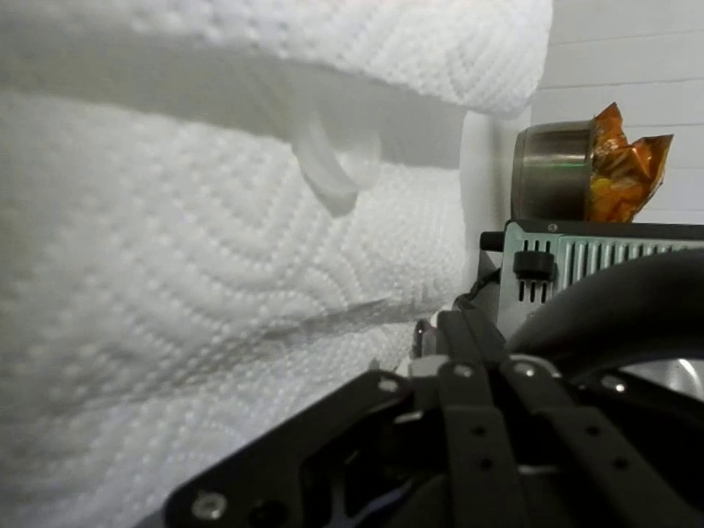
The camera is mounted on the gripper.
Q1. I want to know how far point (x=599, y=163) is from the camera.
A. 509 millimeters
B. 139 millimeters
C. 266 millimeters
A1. A

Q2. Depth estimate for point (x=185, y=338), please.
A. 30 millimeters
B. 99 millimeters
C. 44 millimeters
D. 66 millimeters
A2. B

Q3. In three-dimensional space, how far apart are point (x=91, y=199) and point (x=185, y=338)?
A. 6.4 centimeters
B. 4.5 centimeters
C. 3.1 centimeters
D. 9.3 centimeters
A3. C

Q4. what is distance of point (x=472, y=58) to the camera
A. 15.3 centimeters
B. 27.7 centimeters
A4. A

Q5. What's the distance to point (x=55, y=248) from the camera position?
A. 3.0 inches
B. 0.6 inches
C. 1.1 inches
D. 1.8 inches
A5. A

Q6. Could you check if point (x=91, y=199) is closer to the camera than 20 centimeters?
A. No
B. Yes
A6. B

